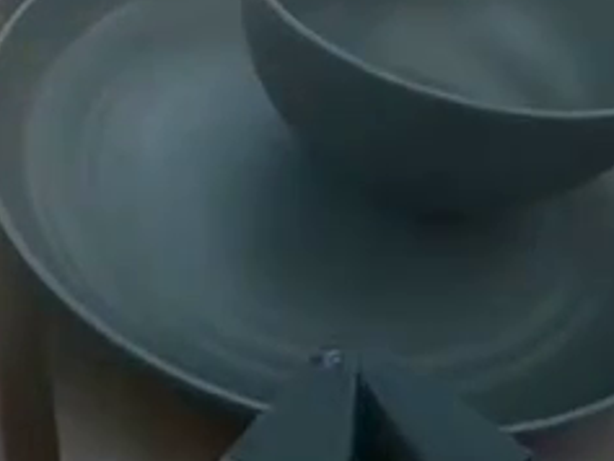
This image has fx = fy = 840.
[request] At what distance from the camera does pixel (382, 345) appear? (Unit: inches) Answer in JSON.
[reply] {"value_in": 10.2}
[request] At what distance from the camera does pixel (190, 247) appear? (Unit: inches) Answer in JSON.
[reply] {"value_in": 10.9}
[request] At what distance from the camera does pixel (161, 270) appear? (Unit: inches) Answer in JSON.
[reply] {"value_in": 10.6}
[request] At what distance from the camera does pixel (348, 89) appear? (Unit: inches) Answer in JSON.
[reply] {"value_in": 8.8}
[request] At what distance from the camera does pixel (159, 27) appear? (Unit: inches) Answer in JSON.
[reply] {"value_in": 13.0}
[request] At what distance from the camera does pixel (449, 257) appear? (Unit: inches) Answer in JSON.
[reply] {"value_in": 11.2}
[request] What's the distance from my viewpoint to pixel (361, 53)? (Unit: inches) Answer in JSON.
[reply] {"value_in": 12.4}
